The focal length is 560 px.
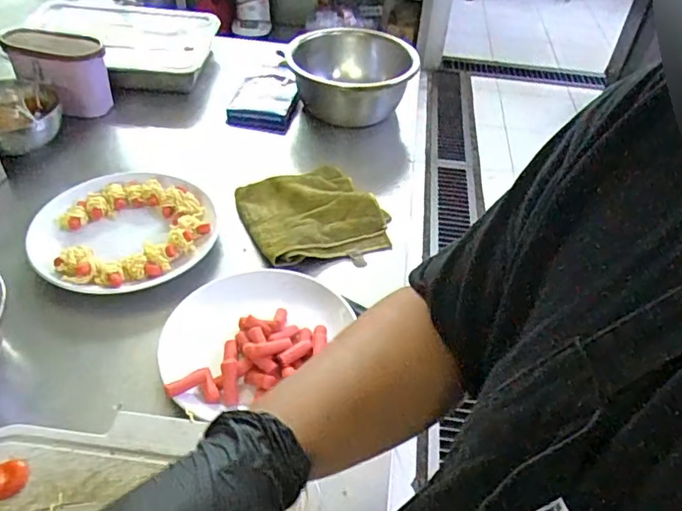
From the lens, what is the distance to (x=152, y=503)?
9.53 inches

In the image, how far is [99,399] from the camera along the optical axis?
0.636 metres

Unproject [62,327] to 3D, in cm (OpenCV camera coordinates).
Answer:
(-37.1, 9.5, 74.0)

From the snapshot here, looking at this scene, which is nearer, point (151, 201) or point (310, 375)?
point (310, 375)

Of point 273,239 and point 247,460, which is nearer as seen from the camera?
point 247,460

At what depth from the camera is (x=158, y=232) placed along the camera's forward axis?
34.04 inches

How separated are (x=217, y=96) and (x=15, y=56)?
40.3cm

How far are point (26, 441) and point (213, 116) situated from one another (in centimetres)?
71.6

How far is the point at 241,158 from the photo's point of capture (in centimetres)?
115.0

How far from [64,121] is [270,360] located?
686mm

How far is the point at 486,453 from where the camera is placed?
0.961 feet

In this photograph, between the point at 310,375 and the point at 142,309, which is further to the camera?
the point at 142,309

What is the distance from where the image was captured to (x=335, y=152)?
112.3cm

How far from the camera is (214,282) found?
2.390 feet

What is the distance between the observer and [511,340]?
303 millimetres

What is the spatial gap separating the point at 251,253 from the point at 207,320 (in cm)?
14.9

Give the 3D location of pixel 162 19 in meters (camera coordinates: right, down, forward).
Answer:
(-0.422, -0.558, 1.318)

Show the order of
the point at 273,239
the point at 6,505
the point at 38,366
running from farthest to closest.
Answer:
the point at 273,239 → the point at 38,366 → the point at 6,505

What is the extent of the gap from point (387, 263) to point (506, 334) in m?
0.518

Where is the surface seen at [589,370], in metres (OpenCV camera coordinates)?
(0.123, 0.056, 0.274)

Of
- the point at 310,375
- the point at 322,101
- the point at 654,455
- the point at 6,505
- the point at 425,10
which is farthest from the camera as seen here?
the point at 425,10

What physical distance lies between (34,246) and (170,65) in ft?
1.894

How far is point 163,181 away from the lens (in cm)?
89.4
